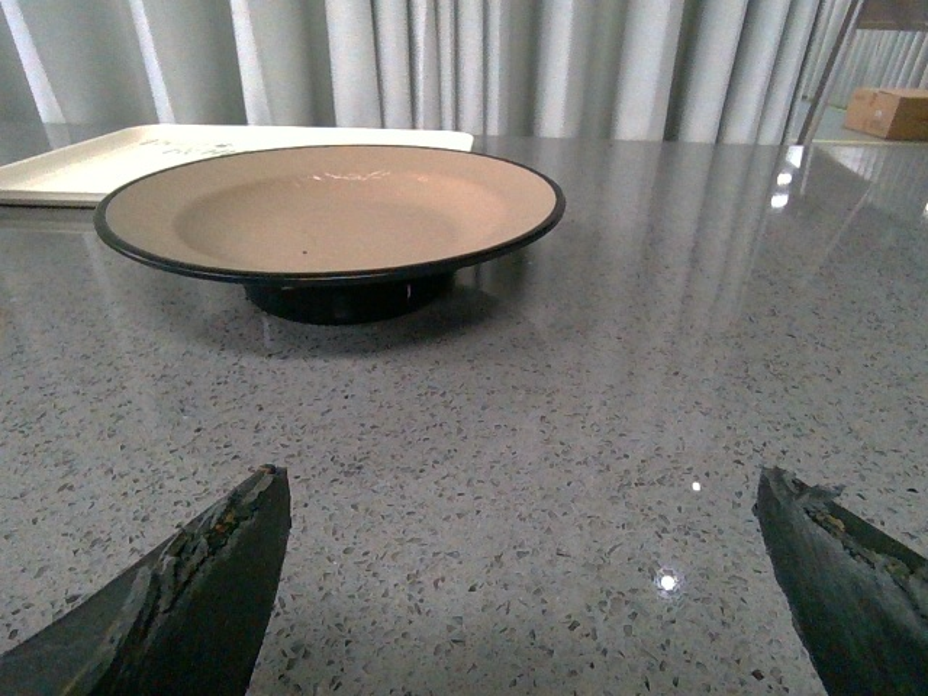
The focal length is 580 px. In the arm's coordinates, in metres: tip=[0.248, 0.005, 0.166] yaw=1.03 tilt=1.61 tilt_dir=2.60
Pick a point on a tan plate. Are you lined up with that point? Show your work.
Tan plate: at (328, 210)
Going straight down, the gripper lands at: (506, 682)
Gap right in the image ≈ -0.090 m
Gap up in the image ≈ 0.270 m
Image right, in the arm's axes = (cos(yaw), sin(yaw)) = (cos(1.03), sin(1.03)) = (0.515, 0.857)
Image up, in the arm's axes = (-sin(yaw), cos(yaw)) = (-0.857, 0.515)
Move = gap right · image right + gap up · image up = -0.090 · (0.515, 0.857) + 0.270 · (-0.857, 0.515) = (-0.278, 0.062) m
Goal = tip + move = (0.248, 0.005) + (-0.278, 0.062) = (-0.030, 0.067) m
Length of the move = √((-0.278)² + 0.062²) = 0.285 m
Lined up (within 0.02 m)? 0.285 ≥ 0.02, so no
